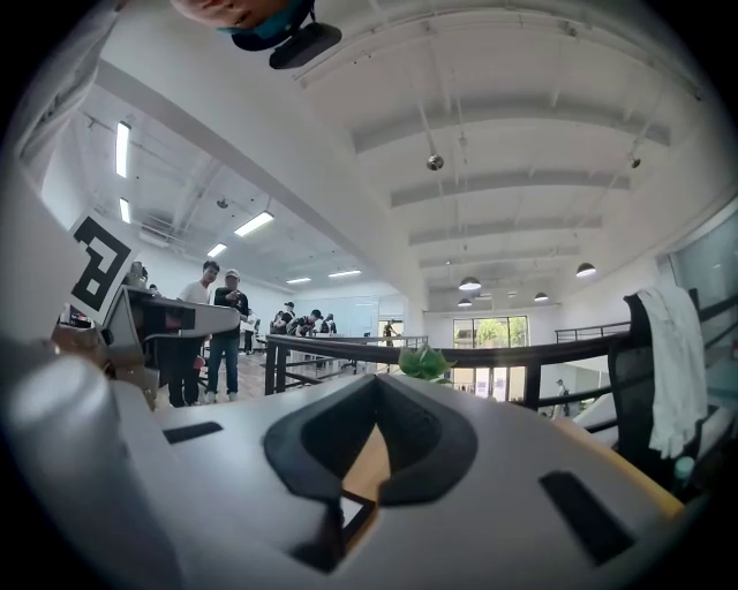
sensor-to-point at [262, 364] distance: 3.78 meters
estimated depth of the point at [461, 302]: 5.36 meters
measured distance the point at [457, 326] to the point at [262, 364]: 5.84 meters
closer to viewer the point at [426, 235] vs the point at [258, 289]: The point at [426, 235]
